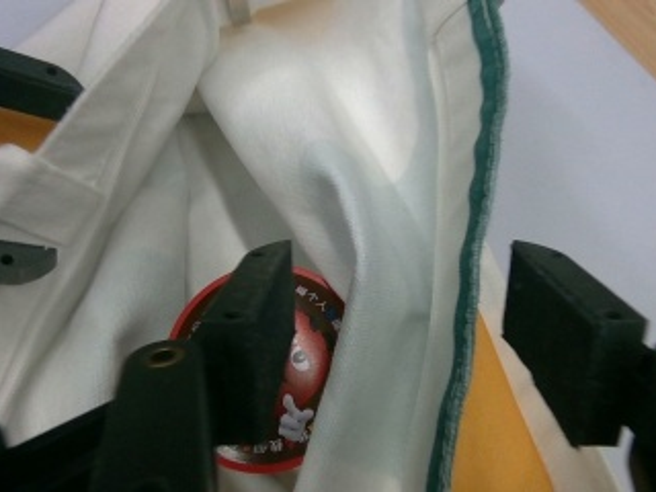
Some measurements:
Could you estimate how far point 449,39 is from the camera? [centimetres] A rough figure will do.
Approx. 15cm
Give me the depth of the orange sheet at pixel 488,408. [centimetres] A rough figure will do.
Approx. 18cm
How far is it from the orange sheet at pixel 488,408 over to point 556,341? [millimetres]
Approx. 119mm
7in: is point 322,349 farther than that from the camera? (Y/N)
N
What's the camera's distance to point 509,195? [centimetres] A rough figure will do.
Approx. 25cm
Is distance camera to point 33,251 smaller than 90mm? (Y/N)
N
